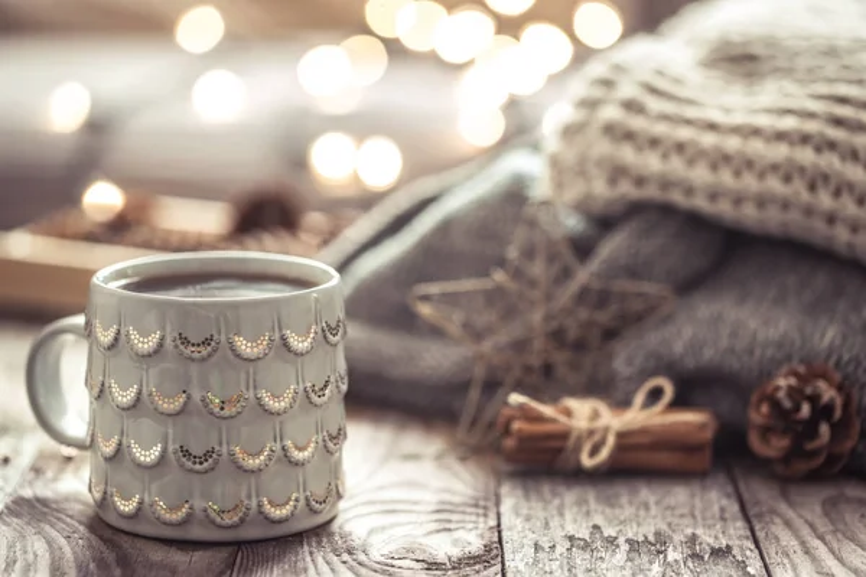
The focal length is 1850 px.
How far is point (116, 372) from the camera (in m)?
0.667
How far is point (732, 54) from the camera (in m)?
0.827
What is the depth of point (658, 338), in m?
0.776
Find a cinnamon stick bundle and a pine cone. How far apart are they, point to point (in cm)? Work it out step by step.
Cinnamon stick bundle: pixel (630, 447), depth ≈ 74.3 cm
Pine cone: pixel (804, 421), depth ≈ 73.2 cm
Difference in the image plane ≈ 6.9 cm
Depth difference = 74.3 − 73.2 = 1.1 cm
Distance = √(difference in the image plane² + depth difference²) = √(6.9² + 1.1²) = 7.0 cm
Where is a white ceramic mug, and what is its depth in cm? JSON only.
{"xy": [207, 400], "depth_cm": 65.6}
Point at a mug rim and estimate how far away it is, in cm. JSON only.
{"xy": [215, 257], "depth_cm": 70.7}
